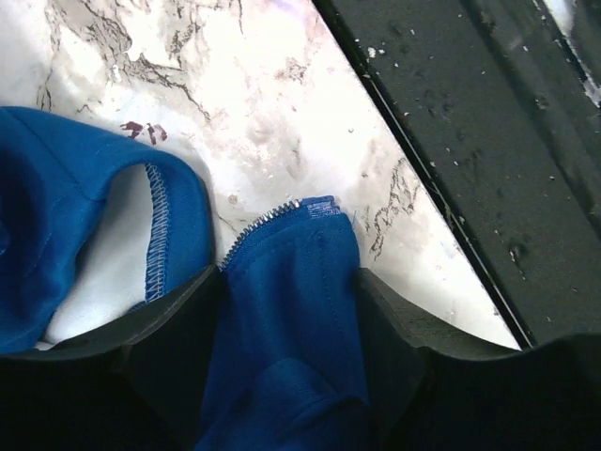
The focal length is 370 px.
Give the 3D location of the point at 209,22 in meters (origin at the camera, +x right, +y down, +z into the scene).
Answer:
(-0.038, -0.085, 0.149)

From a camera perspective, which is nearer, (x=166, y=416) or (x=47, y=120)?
(x=166, y=416)

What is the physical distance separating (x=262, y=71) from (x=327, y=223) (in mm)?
67

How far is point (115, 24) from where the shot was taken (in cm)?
15.6

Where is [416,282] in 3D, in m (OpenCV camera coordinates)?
(0.046, 0.021, 0.151)

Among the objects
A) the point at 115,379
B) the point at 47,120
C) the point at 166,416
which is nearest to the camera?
the point at 115,379

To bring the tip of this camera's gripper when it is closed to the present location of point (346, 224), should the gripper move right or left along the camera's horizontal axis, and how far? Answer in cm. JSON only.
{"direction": "right", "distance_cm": 2.4}

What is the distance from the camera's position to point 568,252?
13.8 cm

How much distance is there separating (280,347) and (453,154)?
100mm

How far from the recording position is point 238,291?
149 mm

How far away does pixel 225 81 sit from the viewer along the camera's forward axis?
0.152m

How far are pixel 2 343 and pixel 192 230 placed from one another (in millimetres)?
84

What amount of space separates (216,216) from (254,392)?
0.074 m

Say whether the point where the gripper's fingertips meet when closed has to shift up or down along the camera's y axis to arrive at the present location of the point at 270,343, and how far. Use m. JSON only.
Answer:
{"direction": "down", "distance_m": 0.026}

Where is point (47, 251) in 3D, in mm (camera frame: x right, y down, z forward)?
(-103, 9, 146)

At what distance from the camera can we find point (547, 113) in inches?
5.22

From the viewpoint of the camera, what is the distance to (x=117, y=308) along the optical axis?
0.154 meters

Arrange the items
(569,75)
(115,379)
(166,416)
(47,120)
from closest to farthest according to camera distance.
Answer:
(115,379), (166,416), (569,75), (47,120)

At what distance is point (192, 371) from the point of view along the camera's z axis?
0.364ft

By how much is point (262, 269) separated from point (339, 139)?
60 millimetres

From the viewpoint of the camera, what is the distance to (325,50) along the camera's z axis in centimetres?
14.3

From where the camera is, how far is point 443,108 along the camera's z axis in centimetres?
13.9

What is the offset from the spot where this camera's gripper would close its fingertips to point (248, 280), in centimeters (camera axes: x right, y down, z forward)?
(-1.5, 0.1, -0.3)

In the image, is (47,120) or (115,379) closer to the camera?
(115,379)

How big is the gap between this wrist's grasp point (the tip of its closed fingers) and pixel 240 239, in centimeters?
2.6

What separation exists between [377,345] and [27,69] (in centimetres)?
19.2
